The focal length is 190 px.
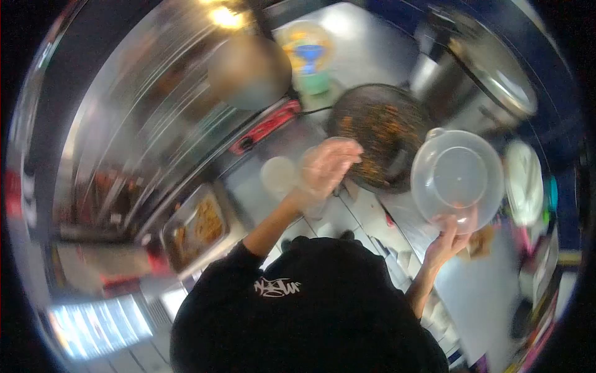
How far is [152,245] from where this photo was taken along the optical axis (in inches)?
23.66

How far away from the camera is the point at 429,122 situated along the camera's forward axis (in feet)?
1.510

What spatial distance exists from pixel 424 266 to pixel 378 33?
95.2 cm

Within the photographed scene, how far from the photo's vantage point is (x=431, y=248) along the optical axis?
0.276 metres

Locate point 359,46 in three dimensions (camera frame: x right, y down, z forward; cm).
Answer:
(26.0, -59.9, 63.3)

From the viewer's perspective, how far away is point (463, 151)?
0.227 metres

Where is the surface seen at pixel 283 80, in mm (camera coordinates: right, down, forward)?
(-52, -356, 581)

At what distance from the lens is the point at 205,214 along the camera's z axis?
0.594 metres

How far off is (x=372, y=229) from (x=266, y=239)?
104.1cm

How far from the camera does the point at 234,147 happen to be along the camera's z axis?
537 millimetres

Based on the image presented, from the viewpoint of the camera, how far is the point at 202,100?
0.515 meters

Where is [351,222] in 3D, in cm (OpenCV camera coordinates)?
(36.1, 25.6, 128.0)

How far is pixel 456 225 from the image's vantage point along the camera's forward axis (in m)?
0.239

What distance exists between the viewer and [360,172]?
49.4 cm

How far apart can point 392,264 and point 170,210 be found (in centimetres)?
131.5

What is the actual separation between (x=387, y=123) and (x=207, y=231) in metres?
0.666
